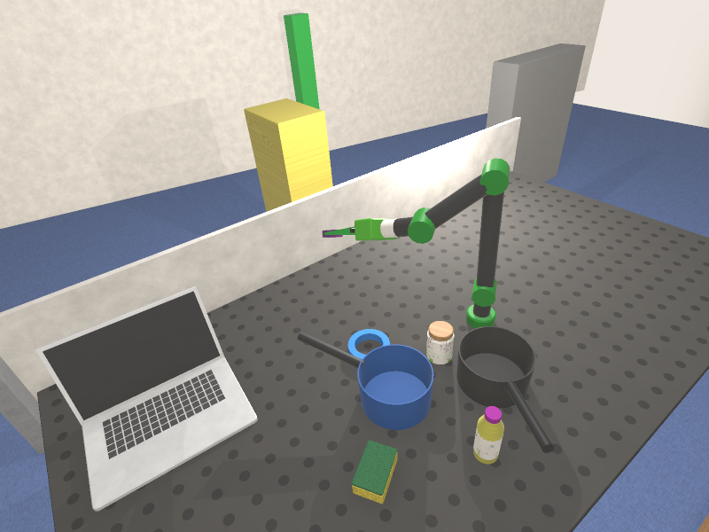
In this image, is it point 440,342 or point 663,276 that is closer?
point 440,342

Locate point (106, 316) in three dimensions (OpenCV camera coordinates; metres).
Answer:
(-0.658, 0.135, 1.115)

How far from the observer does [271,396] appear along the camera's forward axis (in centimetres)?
102.7

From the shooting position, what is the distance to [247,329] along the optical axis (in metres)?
1.227

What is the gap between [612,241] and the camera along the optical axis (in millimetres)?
1449

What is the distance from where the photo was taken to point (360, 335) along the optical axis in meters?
1.140

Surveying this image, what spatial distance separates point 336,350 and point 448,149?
1006 mm

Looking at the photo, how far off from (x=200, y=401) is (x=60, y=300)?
0.424 m

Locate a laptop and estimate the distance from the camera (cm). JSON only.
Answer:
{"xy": [147, 393], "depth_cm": 104.7}

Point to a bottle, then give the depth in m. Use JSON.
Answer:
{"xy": [488, 435], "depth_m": 0.800}

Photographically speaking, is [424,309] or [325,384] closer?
[325,384]

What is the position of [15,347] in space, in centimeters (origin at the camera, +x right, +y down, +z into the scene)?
(-81.8, 19.6, 101.3)

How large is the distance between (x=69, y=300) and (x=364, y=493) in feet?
2.754

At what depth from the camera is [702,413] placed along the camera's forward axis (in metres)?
1.631

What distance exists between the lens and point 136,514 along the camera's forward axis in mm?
824

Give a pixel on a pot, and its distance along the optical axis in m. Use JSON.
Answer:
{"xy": [388, 382], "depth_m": 1.031}

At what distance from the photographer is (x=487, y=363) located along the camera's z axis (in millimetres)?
1056

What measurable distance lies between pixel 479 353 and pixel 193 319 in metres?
0.735

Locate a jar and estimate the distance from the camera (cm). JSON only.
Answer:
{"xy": [440, 342], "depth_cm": 102.1}

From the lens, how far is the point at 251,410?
0.986 metres

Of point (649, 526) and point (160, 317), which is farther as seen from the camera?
point (649, 526)
